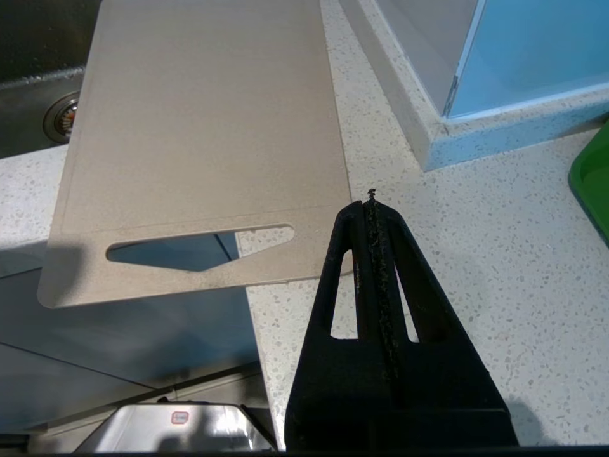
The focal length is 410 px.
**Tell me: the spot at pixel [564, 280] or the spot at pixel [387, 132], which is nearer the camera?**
The spot at pixel [564, 280].

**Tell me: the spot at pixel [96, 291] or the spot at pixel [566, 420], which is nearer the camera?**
The spot at pixel [566, 420].

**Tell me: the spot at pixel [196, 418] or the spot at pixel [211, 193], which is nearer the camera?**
The spot at pixel [211, 193].

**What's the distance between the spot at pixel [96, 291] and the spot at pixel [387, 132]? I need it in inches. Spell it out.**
Ten inches.

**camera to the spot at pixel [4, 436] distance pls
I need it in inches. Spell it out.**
Thirty-four inches.

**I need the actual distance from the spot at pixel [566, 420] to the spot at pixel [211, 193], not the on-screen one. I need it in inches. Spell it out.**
Eleven inches.

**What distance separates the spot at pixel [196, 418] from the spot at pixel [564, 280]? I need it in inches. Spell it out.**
Thirty inches.

